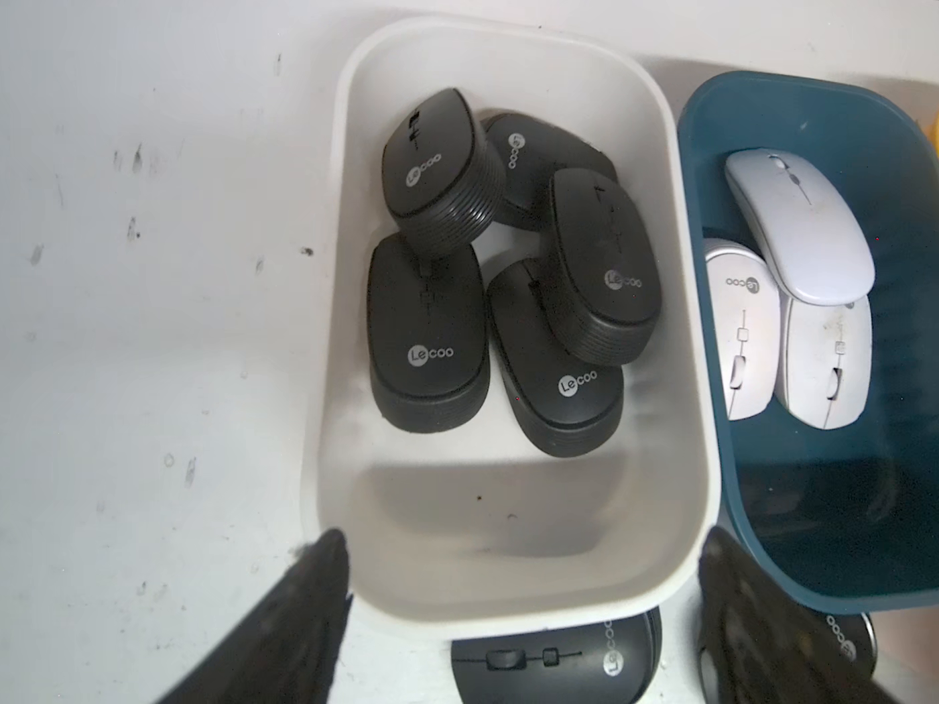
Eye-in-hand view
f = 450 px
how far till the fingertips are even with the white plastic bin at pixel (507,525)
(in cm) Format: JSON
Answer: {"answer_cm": 9.0}
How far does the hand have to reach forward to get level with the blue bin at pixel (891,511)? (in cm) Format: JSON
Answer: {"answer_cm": 11.3}
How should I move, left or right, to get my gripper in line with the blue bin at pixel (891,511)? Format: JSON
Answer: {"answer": "right"}
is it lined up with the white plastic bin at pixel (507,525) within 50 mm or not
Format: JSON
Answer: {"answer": false}
